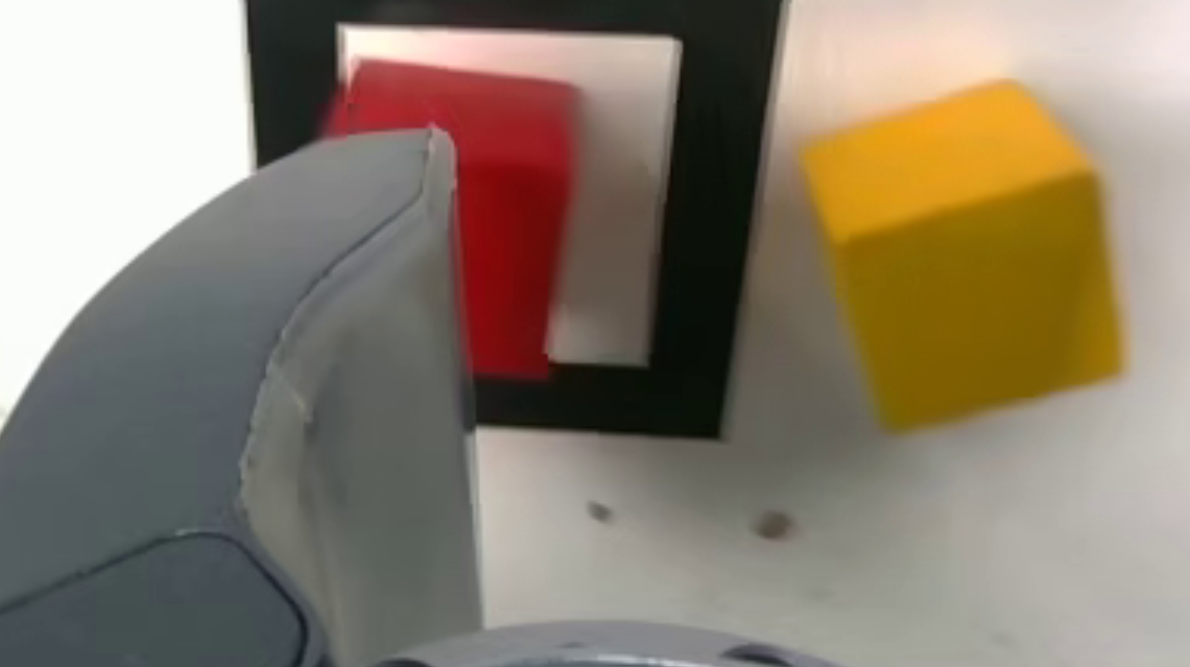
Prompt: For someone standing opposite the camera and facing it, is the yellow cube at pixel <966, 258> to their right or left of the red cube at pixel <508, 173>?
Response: Left

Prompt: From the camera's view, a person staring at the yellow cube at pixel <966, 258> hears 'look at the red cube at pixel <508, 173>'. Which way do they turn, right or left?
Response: Left

